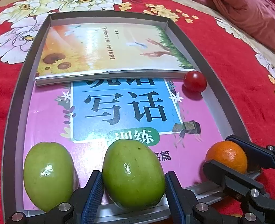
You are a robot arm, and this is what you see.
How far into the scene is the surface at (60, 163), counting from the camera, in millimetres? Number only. 92
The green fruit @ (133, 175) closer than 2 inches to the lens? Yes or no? no
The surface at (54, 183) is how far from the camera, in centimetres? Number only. 8.4
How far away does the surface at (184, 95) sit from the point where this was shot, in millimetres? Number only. 201
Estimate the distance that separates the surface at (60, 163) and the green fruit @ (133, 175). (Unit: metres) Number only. 0.047
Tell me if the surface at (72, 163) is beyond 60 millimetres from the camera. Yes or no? yes
